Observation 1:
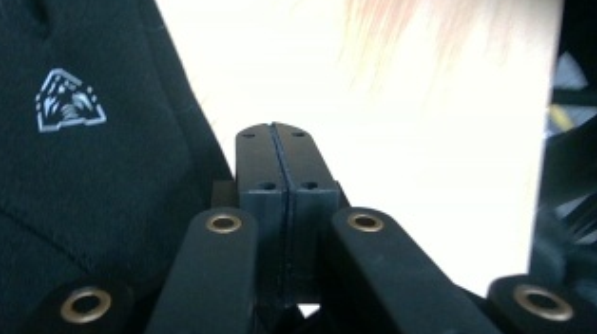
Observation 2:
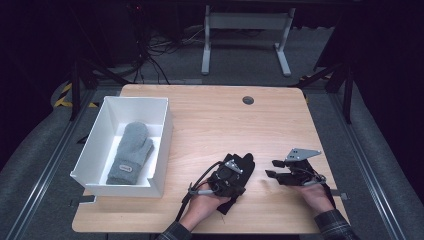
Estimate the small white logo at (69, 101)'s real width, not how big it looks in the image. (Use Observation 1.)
Best guess: 1.4 centimeters.
